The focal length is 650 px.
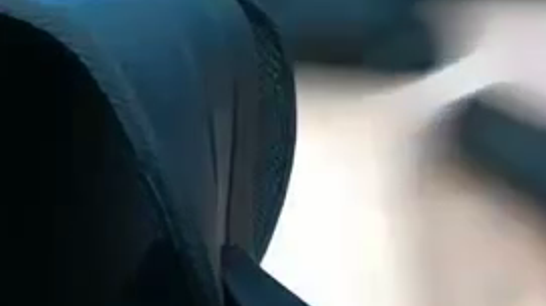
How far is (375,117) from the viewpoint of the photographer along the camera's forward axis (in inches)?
25.73

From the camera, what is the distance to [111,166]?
0.15 meters

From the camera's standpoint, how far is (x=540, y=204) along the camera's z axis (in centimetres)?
56.4

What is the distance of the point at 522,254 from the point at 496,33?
281 mm

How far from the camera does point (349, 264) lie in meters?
0.54

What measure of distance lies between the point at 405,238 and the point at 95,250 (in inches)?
17.32

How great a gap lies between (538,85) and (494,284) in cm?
24.3

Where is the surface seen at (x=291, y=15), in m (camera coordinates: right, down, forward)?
(0.016, -0.149, 0.722)

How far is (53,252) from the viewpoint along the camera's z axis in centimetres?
14.3

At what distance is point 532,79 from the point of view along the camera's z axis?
69.4 cm

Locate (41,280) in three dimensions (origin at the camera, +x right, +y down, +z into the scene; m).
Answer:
(-0.052, 0.029, 0.140)

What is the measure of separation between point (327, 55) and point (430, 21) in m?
0.13

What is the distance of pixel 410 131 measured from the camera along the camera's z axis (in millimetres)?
642

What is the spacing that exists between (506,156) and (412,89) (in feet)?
0.42

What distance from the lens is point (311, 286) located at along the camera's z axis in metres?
0.52

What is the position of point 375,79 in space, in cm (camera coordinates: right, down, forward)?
(9.9, -7.4, 69.0)

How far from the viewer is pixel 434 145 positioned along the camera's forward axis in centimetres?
63.1
